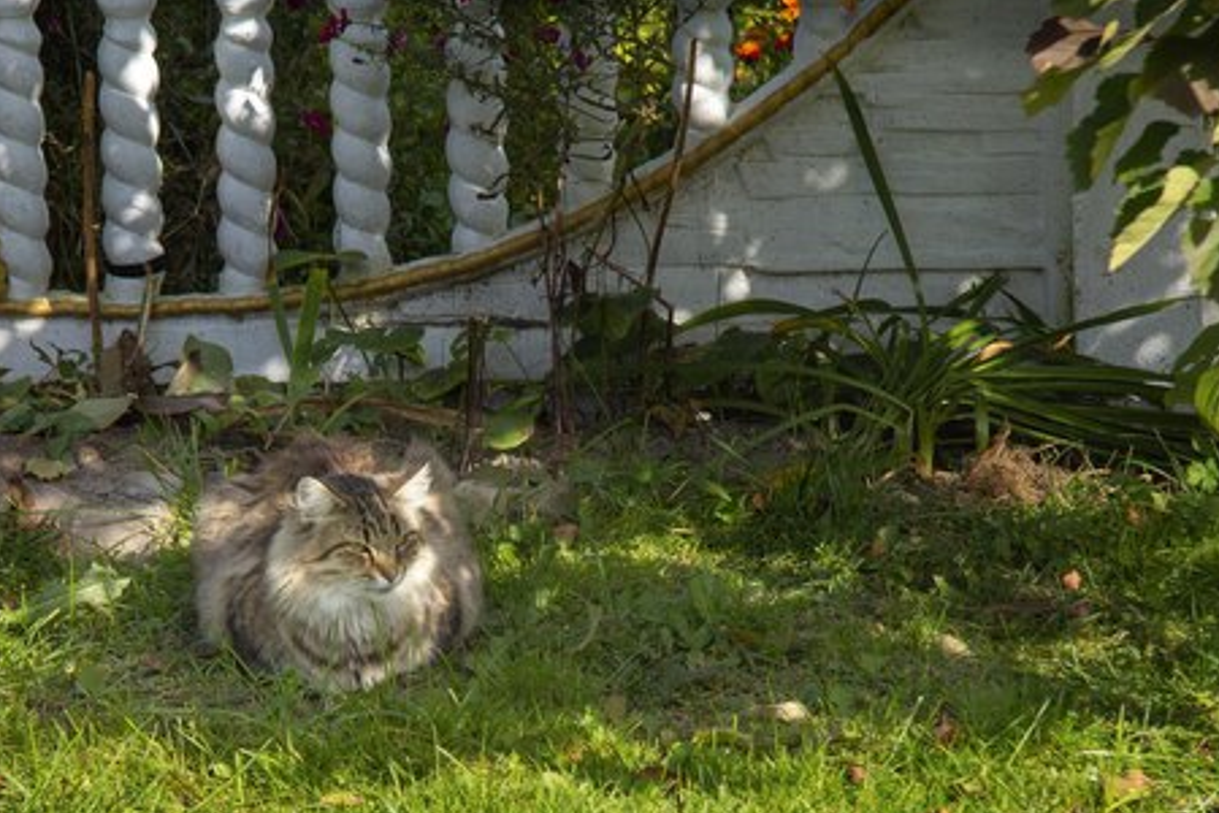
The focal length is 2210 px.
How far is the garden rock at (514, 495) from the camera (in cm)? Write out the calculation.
Edges: (454, 492), (571, 486)
True size ≈ 30.3 cm
Apparent size = sqrt((571 - 454)^2 + (492 - 486)^2) = 117 px
Depth = focal length * true size / apparent size = 2210 * 30.3 / 117 = 572.3 cm
